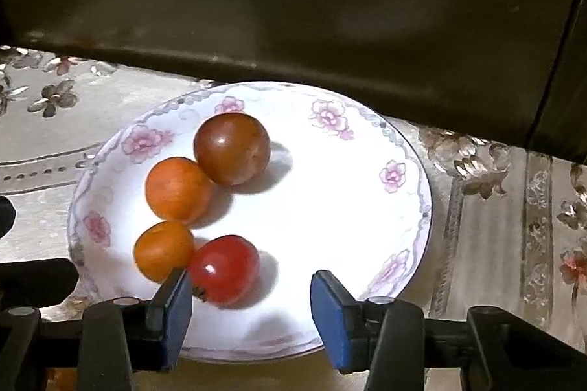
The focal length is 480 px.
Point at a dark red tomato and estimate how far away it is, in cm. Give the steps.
Position in the image: (225, 267)
Edges: (217, 237), (233, 303)
Span in the image = sqrt((233 - 217)**2 + (303 - 237)**2) = 68 px
Physical span ~ 3.0 cm
Distance from the camera = focal length * physical span / span in the image = 480 * 3.0 / 68 = 21.2 cm
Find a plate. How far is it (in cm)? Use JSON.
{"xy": [341, 200], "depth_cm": 25.6}
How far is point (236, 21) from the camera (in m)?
0.315
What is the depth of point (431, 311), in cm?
21.1
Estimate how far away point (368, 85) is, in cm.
30.8
